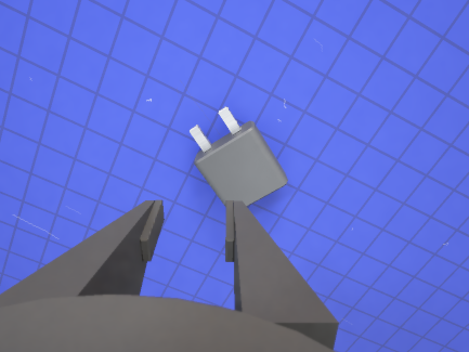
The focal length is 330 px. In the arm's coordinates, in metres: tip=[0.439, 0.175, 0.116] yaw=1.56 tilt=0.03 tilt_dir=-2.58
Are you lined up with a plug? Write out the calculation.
Plug: at (238, 163)
Where the gripper would land: (214, 120)
Offset right in the picture ≈ 0.016 m
Offset up in the picture ≈ -0.022 m
Picture right, in the arm's axes = (cos(yaw), sin(yaw)) = (cos(1.56), sin(1.56)) = (0.011, 1.000)
Picture up, in the arm's axes = (-sin(yaw), cos(yaw)) = (-1.000, 0.011)
Move = offset right × picture right + offset up × picture up = 0.016 × (0.011, 1.000) + (-0.022) × (-1.000, 0.011) = (0.022, 0.016) m
New position = tip + move = (0.439, 0.175) + (0.022, 0.016) = (0.461, 0.191) m
Length of the move = √(0.022² + 0.016²) = 0.027 m
Lined up (within 0.02 m)? 0.027 ≥ 0.02, so no
